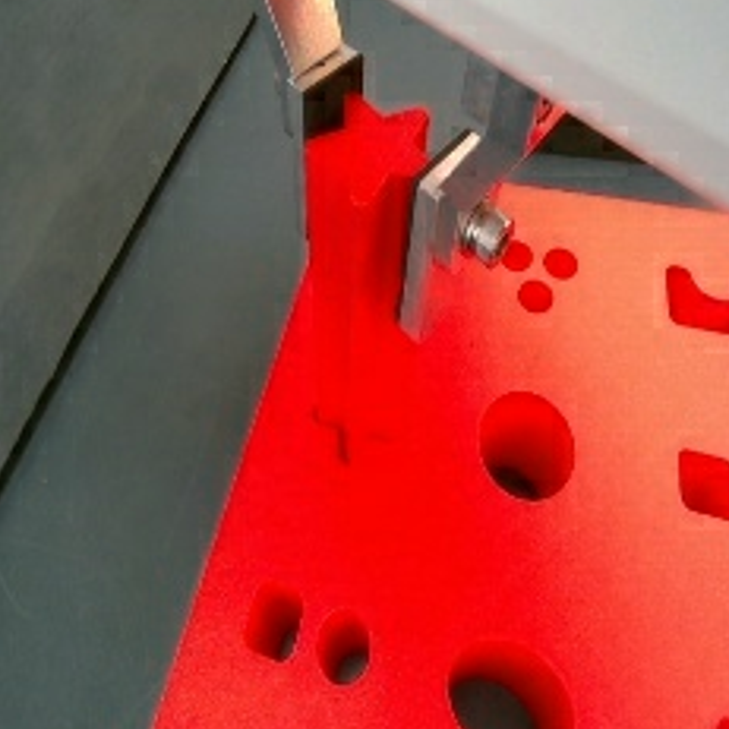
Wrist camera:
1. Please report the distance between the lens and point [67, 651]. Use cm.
Approximately 21.7cm.
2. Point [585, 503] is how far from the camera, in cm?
Its depth is about 17.9cm.
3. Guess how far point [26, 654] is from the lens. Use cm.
It's 21.7cm away.
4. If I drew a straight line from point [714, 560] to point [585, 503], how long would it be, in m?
Just about 0.040m.
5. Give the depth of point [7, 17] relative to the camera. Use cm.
29.9cm.
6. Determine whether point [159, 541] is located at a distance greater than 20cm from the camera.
yes
